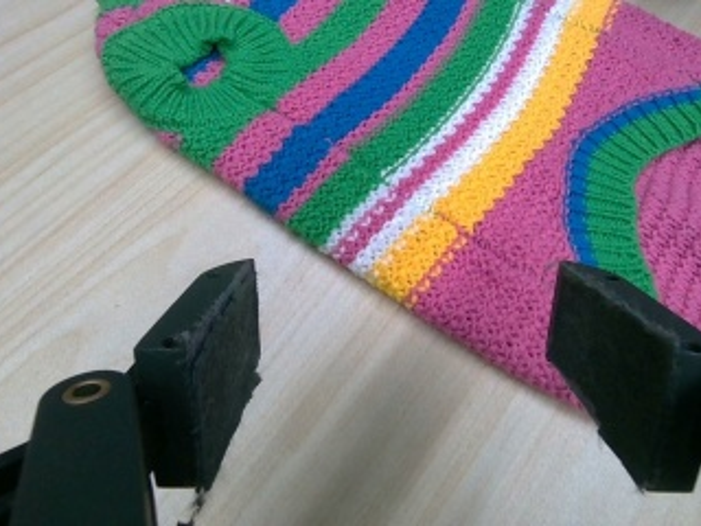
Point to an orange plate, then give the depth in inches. I can't find the orange plate in this picture.
At which pixel can you see the sweater, and how far away, in inches? column 513, row 165, 6 inches
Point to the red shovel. I can't answer that: there isn't a red shovel in the photo.
